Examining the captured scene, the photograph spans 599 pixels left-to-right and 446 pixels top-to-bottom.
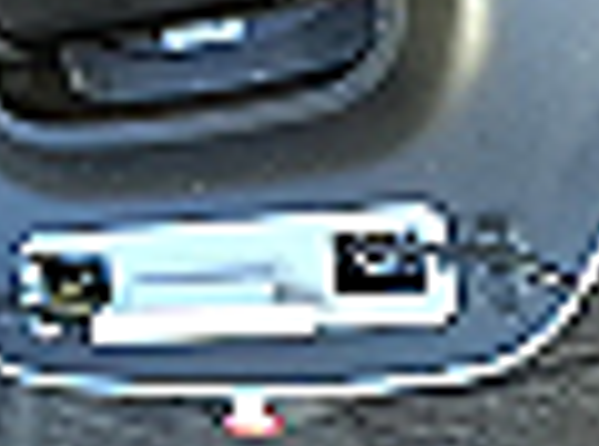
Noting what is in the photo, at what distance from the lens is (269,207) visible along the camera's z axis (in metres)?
0.422

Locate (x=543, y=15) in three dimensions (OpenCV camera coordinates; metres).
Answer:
(0.100, -0.087, 0.381)

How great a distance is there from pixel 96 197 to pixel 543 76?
0.717 ft

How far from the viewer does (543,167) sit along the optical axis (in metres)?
0.390

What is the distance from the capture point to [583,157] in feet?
1.265

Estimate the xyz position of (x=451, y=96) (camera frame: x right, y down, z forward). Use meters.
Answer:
(0.065, -0.055, 0.395)

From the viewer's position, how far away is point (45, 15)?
37.8cm

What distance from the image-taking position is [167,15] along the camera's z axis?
37.9 centimetres

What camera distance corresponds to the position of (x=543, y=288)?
0.398 meters

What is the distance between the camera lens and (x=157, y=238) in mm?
438

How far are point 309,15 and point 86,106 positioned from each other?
123mm

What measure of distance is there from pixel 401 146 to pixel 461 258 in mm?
56

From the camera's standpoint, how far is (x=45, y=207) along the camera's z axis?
17.83 inches

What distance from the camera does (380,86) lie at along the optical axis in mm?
400

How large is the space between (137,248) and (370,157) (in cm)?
12.6

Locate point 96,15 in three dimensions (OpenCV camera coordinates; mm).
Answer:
(-89, -92, 379)

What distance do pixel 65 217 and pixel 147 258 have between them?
0.050 m

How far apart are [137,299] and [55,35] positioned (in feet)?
0.436
